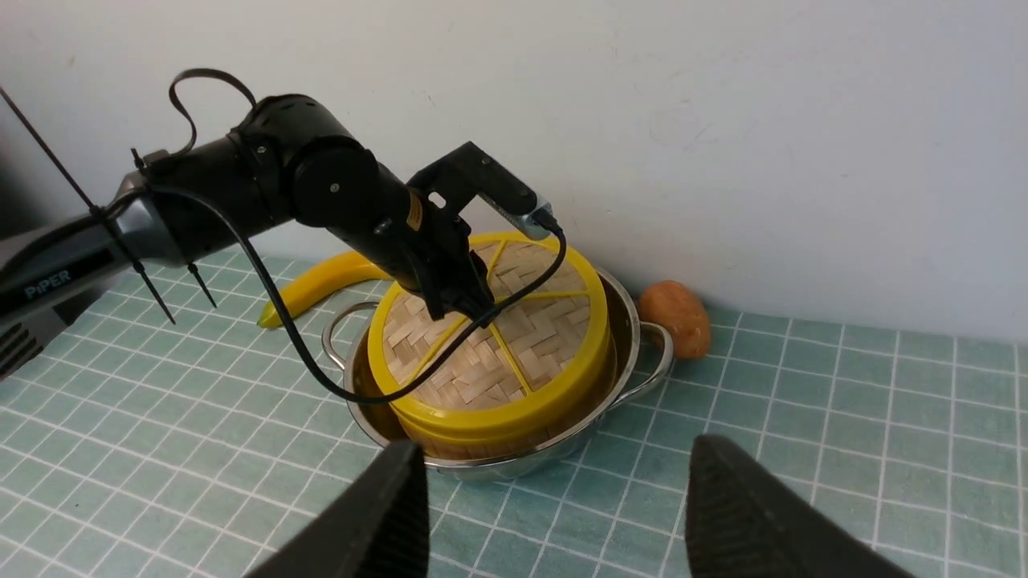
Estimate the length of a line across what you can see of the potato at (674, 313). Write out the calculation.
Physical size: about 8.4 cm
Edges: (649, 286), (708, 350)
Size in pixels = sqrt((708 - 649)^2 + (350 - 286)^2) = 87 px
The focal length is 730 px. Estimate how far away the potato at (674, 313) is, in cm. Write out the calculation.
Distance = focal length * physical size / size in pixels = 730 * 8.4 / 87 = 70.5 cm
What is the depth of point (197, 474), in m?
0.732
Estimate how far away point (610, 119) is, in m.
0.660
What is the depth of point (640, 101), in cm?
63.7
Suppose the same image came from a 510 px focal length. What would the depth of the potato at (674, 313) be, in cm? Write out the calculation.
Distance = focal length * physical size / size in pixels = 510 * 8.4 / 87 = 49.2 cm
